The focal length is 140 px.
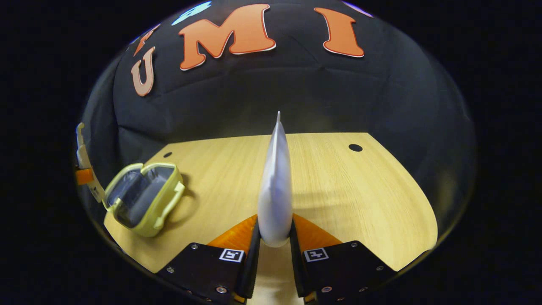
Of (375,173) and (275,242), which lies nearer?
(275,242)

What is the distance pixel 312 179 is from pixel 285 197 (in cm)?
24.6

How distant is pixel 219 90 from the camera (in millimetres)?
427

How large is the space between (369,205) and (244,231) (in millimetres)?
275

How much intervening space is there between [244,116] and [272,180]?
1.546 ft

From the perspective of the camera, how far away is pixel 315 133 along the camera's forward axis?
0.558m

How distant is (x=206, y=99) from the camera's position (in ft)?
1.481

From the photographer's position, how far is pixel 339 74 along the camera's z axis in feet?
1.173

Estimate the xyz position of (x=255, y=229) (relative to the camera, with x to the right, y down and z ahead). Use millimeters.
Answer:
(-15, 76, 109)

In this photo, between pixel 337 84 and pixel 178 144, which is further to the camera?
pixel 178 144

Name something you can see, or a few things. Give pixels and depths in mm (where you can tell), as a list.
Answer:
- open suitcase [142,199]
- white squeeze tube [276,186]: 101 mm

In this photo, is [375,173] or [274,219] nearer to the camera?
[274,219]

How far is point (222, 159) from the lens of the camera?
445mm

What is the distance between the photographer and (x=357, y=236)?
175 millimetres

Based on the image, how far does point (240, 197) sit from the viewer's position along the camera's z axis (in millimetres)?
302

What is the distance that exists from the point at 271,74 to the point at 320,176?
1.300 feet

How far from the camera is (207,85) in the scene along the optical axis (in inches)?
15.98

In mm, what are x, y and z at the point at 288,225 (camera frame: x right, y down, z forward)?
(15, 70, 106)
